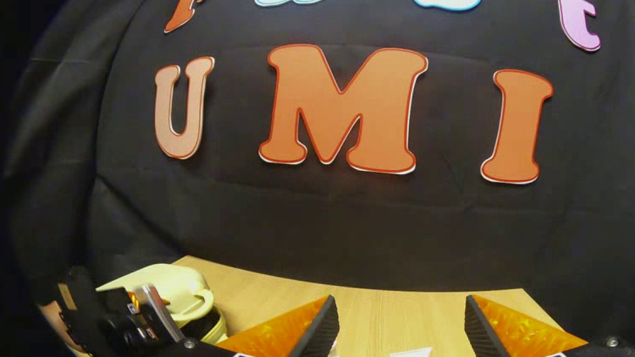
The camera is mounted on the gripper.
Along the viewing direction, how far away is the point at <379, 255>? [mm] 660 mm.
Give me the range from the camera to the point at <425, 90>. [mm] 532 mm.
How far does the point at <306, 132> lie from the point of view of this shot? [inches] 24.5 in.
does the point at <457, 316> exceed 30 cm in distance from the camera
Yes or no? Yes.
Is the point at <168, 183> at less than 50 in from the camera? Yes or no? Yes.
